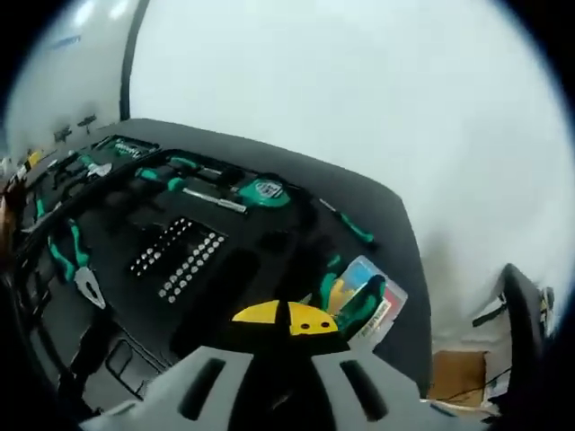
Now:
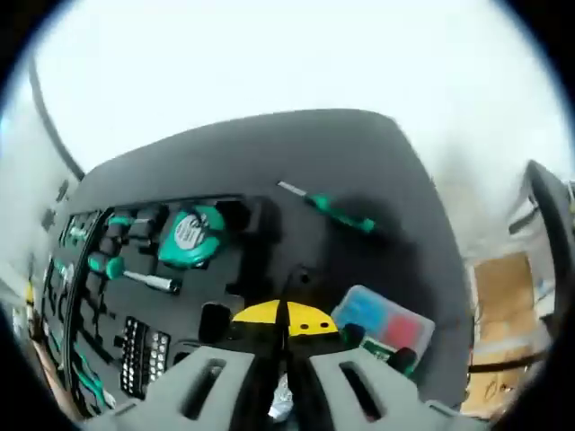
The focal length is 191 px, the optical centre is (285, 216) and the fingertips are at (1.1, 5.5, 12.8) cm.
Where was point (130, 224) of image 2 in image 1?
[200, 168]
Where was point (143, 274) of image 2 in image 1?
[214, 197]
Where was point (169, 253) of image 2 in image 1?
[246, 194]
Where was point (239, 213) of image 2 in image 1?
[302, 196]
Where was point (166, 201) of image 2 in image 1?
[241, 168]
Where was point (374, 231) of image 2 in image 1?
[372, 241]
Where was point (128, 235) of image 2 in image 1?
[197, 173]
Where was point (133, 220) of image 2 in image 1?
[202, 167]
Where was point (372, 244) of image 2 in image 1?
[368, 248]
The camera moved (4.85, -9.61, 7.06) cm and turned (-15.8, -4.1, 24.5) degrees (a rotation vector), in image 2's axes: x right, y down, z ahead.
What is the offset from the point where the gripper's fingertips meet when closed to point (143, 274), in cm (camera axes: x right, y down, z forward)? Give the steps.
Same point in image 1: (214, 197)
Lens distortion: too large to triangulate
Depth by eye ≈ 13.4 cm
Right of the camera ≈ -13.1 cm
Down from the camera ≈ 5.4 cm
From the fingertips = (right, down, depth) − fingertips = (-13.1, 5.4, 13.4) − (1.1, 5.5, 12.8) = (-14.2, -0.1, 0.6) cm
Would the fingertips close on that exact spot? no
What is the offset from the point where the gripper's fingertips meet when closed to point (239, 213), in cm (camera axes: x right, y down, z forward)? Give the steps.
Same point in image 1: (302, 196)
Lens distortion: small
Without the rotation = (302, 196) rotated by (15.8, 4.1, -24.5) degrees = (295, 132)
Disparity in y = 132 − 213 = -81 px
Pixels from centre = 132 − 216 = -84 px
Depth = (focal length × move down − pixels from centre × move ahead) ÷ disparity = (191 × (-9.61) − (-84) × 7.06) ÷ (-81) = (-1835.51 − (-593.04)) ÷ (-81) = -1242.47 ÷ (-81) = 15.3 cm
Right of the camera = (x − centre x) × depth ÷ focal length = (239 − 285) × 15.3 ÷ 191 = -3.7 cm
Down from the camera = (y − centre y) × depth ÷ focal length = (213 − 216) × 15.3 ÷ 191 = -0.2 cm
From the fingertips = (right, down, depth) − fingertips = (-3.7, -0.2, 15.3) − (1.1, 5.5, 12.8) = (-4.8, -5.7, 2.5) cm
Would the fingertips close on that exact spot? no
